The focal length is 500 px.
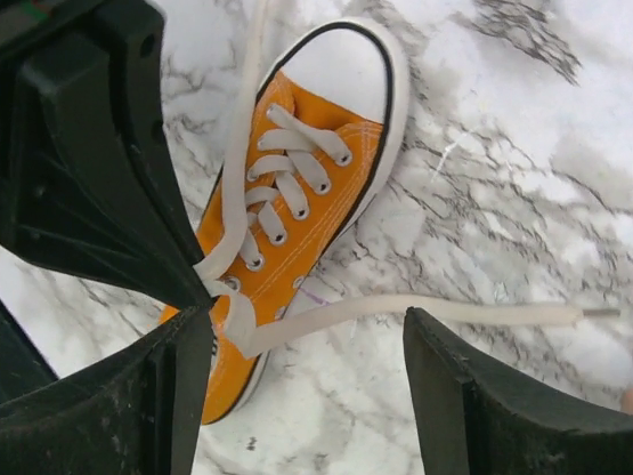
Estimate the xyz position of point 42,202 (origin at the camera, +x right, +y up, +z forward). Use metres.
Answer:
(-0.097, 0.012, 0.176)

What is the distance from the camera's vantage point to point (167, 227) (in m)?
0.189

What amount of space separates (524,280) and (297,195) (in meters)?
0.133

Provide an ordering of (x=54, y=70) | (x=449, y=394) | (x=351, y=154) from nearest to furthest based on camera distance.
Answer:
(x=449, y=394) → (x=54, y=70) → (x=351, y=154)

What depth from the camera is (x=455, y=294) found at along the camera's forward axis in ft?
0.915

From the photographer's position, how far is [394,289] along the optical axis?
28.9 cm

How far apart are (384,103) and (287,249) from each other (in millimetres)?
87

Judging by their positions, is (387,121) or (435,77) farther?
(435,77)

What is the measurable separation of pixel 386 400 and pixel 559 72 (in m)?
0.206

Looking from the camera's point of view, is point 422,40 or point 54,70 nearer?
point 54,70

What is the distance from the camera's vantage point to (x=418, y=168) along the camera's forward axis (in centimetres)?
28.2

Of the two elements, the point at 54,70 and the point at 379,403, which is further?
the point at 379,403

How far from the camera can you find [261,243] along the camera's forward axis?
251mm

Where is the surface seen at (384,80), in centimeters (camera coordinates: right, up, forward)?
(3.3, 7.6, 24.3)

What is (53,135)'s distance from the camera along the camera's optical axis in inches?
5.23

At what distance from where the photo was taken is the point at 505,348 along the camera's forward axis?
0.272 metres

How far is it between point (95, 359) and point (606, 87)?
1.189ft

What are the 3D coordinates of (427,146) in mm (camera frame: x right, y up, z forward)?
(62, 51, 280)

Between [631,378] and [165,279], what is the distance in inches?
9.46

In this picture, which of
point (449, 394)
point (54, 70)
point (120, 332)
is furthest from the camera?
point (120, 332)

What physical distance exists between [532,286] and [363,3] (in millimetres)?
185

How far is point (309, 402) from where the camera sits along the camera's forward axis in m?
0.307

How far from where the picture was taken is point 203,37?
0.316 metres
